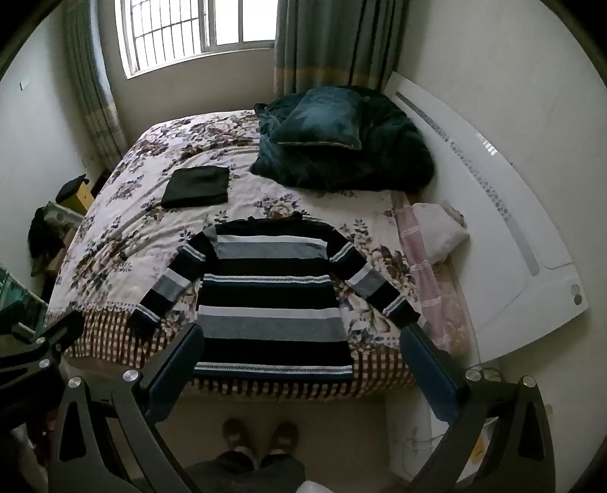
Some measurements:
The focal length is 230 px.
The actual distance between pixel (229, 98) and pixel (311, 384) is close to 1.74 m.
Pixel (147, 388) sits 0.07 m from the camera.
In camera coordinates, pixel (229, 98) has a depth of 1.32 m.
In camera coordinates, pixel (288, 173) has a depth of 0.81 m.
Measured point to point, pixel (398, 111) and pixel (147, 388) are 1.18 m apart.
